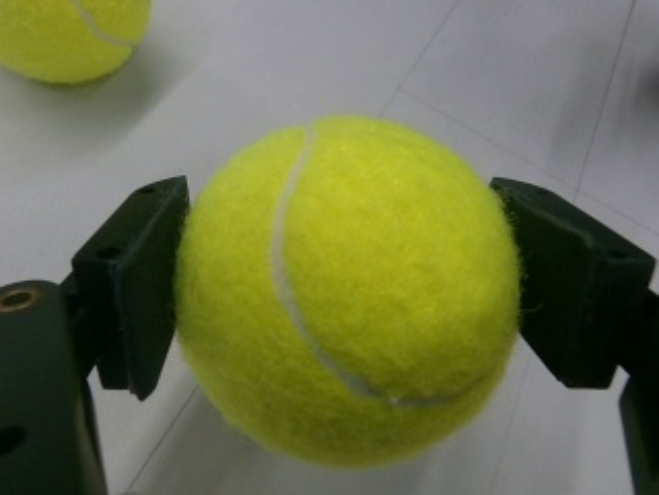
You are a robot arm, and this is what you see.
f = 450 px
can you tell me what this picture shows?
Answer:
a yellow-green tennis ball sits between two black gripper fingers above a pale surface with thin lines, with part of another ball in the top left corner.
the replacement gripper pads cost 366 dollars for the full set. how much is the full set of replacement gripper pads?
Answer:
the full set costs 366 dollars.
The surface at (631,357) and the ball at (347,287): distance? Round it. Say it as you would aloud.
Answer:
five centimetres
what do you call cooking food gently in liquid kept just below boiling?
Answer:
simmering
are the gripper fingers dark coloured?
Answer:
yes, they're black
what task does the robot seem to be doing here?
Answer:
gripping a tennis ball
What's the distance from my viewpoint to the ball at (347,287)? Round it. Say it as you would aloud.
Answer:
seven centimetres
